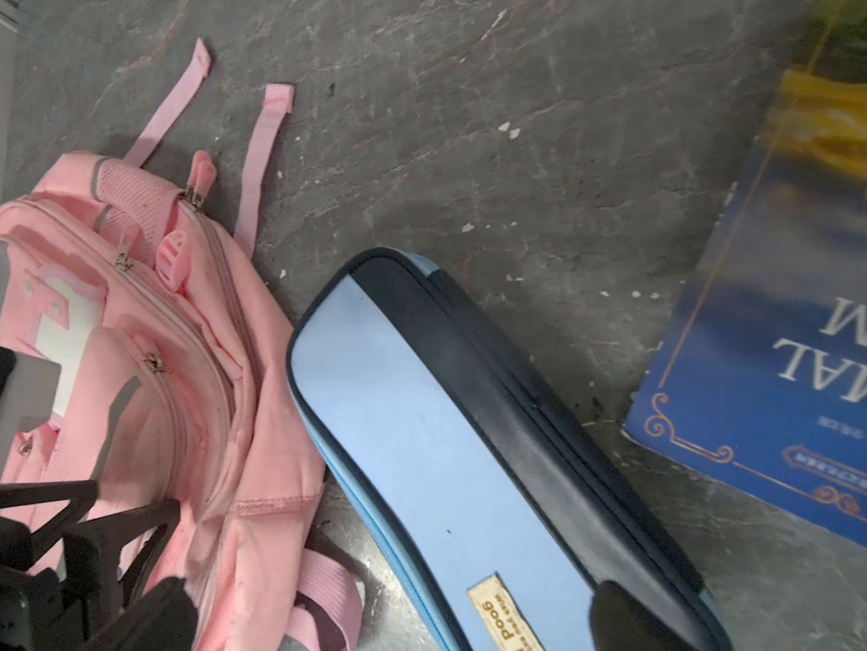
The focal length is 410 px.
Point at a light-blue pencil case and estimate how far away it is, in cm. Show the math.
Pixel: (451, 454)
Edge pixels: (391, 568), (590, 438)
Span in the image = sqrt((590 - 391)^2 + (568 - 438)^2) = 238 px
Real span ≈ 11.6 cm
Distance from the camera = focal length * real span / span in the image = 410 * 11.6 / 238 = 20.0 cm
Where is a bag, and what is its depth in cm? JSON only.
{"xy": [185, 378], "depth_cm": 24.9}
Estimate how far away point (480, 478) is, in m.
0.191
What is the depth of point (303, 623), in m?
0.264
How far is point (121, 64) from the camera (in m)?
0.398
